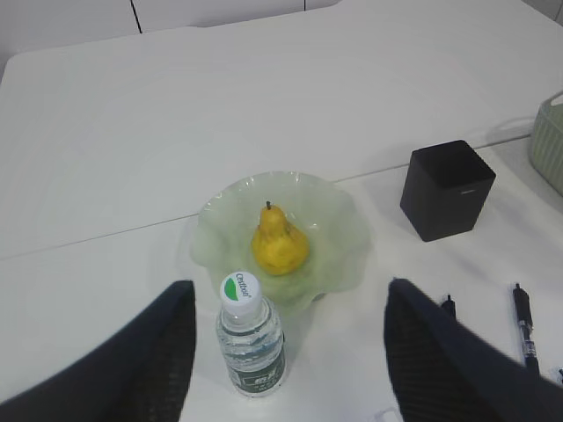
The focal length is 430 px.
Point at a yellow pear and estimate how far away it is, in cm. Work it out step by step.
Location: (279, 243)
Endpoints: (258, 225), (298, 268)
Span in the image = √((298 - 258)² + (268 - 225)²) = 59 px
Real span ≈ 7.2 cm
Depth = focal length × real span / span in the image = 430 × 7.2 / 59 = 52.5 cm
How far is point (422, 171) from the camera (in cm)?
53.4
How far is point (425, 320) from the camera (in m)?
0.094
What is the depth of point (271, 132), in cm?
75.6
